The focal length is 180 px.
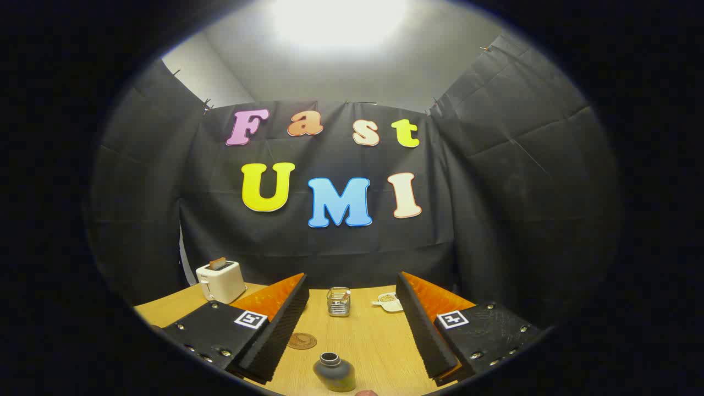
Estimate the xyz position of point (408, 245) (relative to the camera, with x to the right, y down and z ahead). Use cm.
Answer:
(27.2, 24.2, 89.5)

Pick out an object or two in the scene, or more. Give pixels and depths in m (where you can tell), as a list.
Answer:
- clear glass cup [339,301]
- white toaster [221,281]: 0.499 m
- small white dish [388,302]: 0.571 m
- round coaster [302,341]
- wooden table [379,352]
- dark bottle [333,372]

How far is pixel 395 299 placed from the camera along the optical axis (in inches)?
23.08

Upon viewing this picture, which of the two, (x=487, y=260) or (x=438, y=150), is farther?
(x=438, y=150)

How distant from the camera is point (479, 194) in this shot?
2.401 ft

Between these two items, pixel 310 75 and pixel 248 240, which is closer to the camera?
pixel 248 240

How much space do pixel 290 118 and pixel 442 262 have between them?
136.9cm

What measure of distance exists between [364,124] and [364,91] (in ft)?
4.14

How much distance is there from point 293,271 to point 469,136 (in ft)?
4.05

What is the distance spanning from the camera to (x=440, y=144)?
1022 mm

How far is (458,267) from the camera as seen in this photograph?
800mm

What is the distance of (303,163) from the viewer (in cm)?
95.0

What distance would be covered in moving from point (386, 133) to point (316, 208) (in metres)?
0.68

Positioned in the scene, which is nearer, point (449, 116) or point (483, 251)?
point (483, 251)

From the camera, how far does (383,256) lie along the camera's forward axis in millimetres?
877

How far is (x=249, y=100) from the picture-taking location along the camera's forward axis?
193.0 centimetres

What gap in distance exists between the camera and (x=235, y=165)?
2.959ft

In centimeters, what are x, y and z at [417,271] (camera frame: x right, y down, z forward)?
(32.6, 40.3, 86.1)
